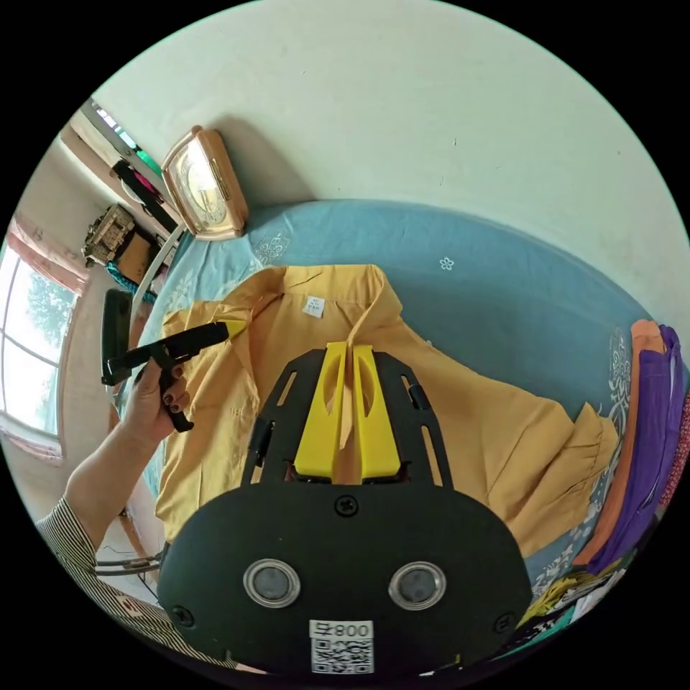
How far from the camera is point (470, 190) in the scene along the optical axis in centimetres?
28.7

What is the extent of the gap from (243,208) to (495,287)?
0.662 meters

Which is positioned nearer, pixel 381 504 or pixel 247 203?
pixel 381 504

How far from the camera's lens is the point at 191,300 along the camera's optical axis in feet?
1.730

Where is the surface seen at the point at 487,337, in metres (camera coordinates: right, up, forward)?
(0.205, 0.018, 0.245)

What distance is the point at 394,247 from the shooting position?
1.096 feet

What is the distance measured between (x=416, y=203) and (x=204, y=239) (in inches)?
30.11

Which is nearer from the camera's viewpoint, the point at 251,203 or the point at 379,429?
the point at 379,429

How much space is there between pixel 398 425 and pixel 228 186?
0.662 metres

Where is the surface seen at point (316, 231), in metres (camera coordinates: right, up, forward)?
(-0.062, 0.275, 0.417)

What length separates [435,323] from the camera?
0.276 metres

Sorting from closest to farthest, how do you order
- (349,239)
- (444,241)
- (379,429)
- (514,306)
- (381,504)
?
(381,504), (379,429), (514,306), (444,241), (349,239)

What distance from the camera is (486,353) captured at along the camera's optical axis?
24.1 centimetres

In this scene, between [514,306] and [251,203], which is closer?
[514,306]

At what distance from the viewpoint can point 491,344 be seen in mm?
241

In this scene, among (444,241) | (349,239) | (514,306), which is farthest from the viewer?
(349,239)

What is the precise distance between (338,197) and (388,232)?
22.3cm

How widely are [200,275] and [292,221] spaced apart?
368mm

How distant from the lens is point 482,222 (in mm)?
291

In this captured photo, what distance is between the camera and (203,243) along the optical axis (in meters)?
0.627

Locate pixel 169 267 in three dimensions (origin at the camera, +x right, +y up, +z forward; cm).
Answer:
(-79.2, 37.6, 66.8)

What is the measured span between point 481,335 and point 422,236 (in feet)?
0.685

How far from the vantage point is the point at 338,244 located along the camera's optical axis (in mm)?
382
